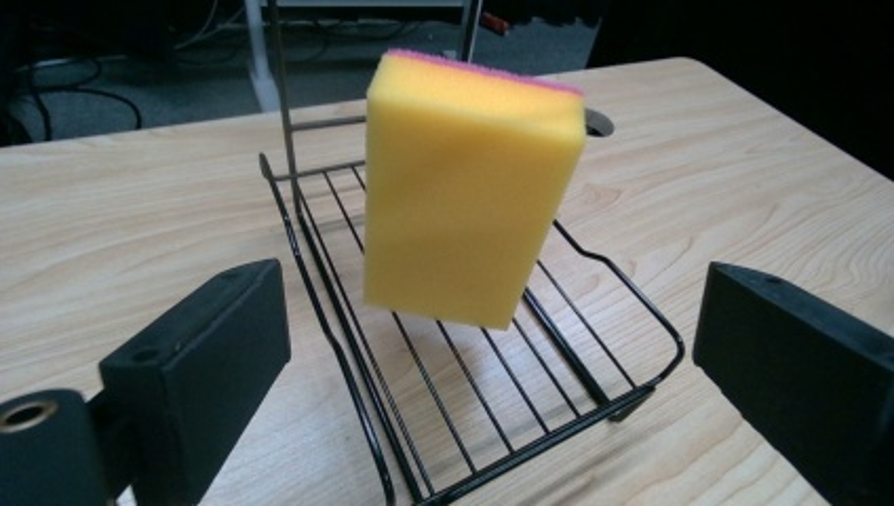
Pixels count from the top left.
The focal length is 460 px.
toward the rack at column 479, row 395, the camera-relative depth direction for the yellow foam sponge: farther
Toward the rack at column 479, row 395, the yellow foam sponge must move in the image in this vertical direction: down.
